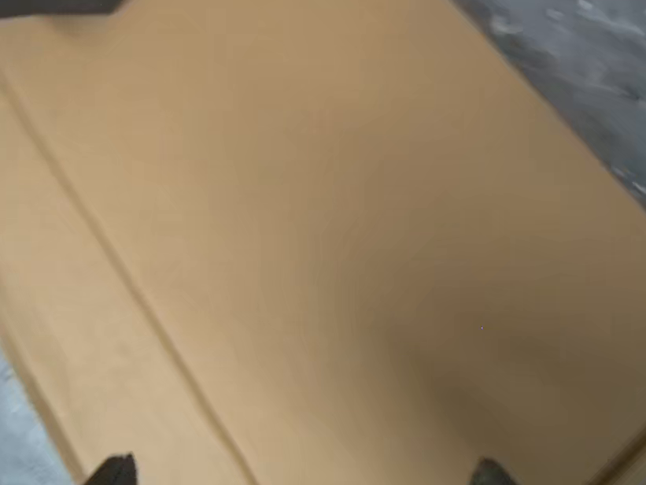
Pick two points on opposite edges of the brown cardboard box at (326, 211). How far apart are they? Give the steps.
Actual size ≈ 21.2 cm
Opposite edges: (56, 444), (504, 60)
Size in the image = sqrt((504 - 56)^2 + (444 - 60)^2) = 590 px
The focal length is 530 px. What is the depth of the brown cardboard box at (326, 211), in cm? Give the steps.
Depth = focal length * actual size / size in the image = 530 * 21.2 / 590 = 19.0 cm
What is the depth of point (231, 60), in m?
0.213
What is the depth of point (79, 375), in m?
0.195
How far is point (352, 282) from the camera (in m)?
0.191
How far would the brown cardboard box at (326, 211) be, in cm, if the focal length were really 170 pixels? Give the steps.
Depth = focal length * actual size / size in the image = 170 * 21.2 / 590 = 6.1 cm
